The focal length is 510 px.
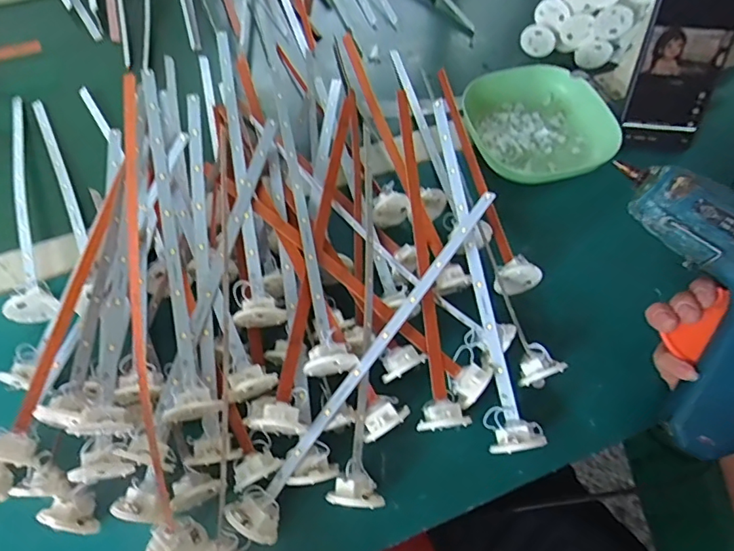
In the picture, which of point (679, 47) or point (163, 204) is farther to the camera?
point (679, 47)

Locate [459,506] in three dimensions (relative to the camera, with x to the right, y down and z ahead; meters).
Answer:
(0.066, 0.164, 0.362)

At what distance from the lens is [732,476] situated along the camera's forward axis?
1.258ft

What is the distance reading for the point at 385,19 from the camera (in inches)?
25.48

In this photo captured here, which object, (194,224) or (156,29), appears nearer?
(194,224)

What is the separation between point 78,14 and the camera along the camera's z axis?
62.9 centimetres

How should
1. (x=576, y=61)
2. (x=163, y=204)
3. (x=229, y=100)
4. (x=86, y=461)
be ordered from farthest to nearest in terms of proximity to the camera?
(x=576, y=61)
(x=229, y=100)
(x=163, y=204)
(x=86, y=461)

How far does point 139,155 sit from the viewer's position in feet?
1.341

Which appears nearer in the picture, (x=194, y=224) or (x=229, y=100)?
(x=194, y=224)

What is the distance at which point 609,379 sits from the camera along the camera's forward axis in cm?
41.1

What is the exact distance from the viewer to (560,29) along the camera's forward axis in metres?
0.593

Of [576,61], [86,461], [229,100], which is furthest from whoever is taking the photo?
[576,61]

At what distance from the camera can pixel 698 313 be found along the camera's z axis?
34.9 centimetres

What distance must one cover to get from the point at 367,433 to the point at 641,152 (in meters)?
0.398

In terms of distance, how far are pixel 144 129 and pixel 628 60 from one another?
529 millimetres

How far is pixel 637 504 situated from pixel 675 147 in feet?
2.735

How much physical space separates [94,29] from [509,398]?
2.109 ft

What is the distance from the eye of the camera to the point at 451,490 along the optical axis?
368 millimetres

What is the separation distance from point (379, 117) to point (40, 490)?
0.395 metres

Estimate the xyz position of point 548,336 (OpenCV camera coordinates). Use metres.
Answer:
(0.150, 0.051, 0.427)

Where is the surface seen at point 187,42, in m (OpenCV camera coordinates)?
(-0.220, -0.283, 0.611)

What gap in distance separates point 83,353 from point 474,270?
29.8cm

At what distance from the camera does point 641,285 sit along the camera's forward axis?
1.521 feet
